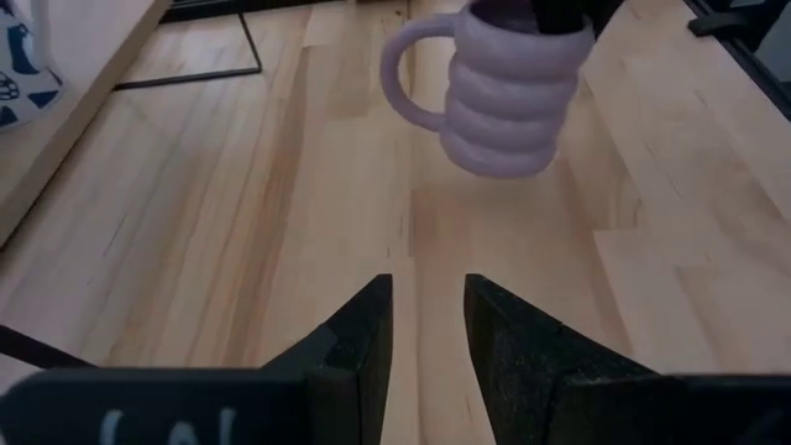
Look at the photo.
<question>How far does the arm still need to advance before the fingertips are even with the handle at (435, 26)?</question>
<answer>17.6 cm.</answer>
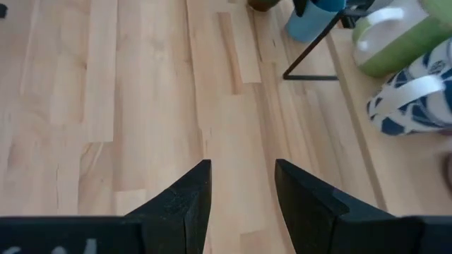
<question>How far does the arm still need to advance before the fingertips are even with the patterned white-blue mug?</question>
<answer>11.6 cm.</answer>
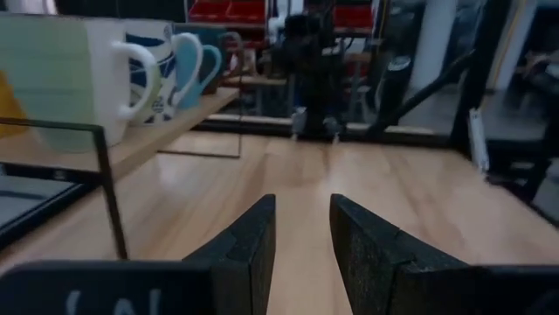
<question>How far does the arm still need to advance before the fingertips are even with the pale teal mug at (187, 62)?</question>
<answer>24.8 cm.</answer>
